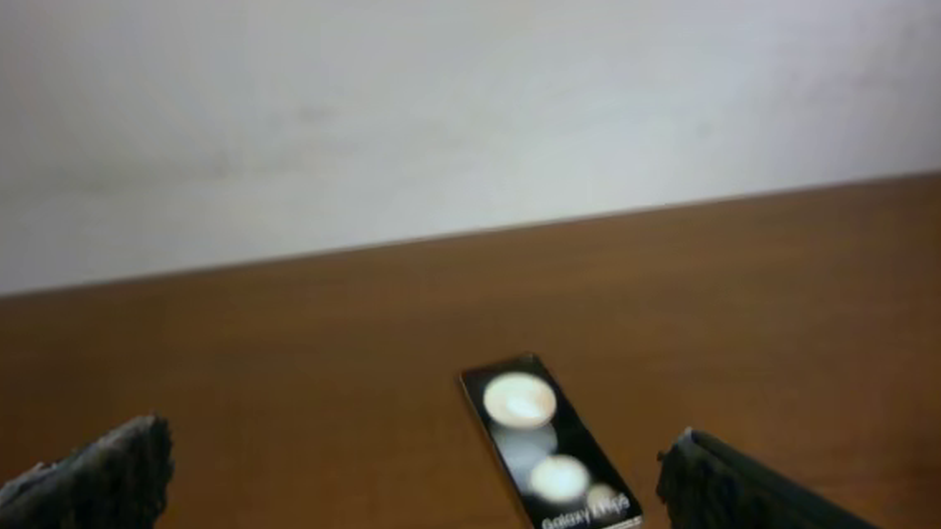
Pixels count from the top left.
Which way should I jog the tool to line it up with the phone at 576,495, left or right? Right.
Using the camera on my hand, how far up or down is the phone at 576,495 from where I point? 21.9 cm down.
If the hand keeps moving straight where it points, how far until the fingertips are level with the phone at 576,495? 17.9 cm.
